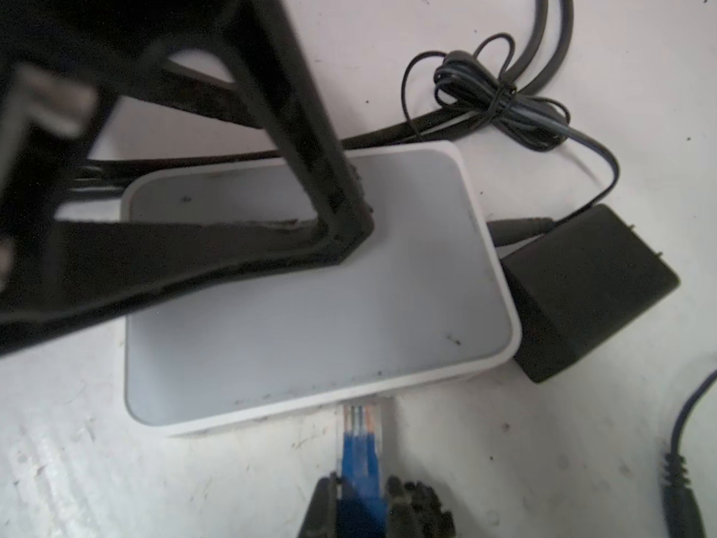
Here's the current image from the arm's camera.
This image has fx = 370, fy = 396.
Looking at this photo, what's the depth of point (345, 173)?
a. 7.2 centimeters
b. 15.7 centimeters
a. 7.2 centimeters
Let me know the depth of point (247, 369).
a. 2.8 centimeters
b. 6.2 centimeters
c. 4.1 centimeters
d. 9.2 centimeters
d. 9.2 centimeters
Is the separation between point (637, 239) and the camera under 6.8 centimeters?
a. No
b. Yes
a. No
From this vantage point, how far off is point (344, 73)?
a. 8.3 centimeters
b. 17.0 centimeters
b. 17.0 centimeters
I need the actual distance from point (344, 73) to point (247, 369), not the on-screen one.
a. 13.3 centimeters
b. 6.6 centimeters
a. 13.3 centimeters
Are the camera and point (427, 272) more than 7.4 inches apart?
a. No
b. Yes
a. No
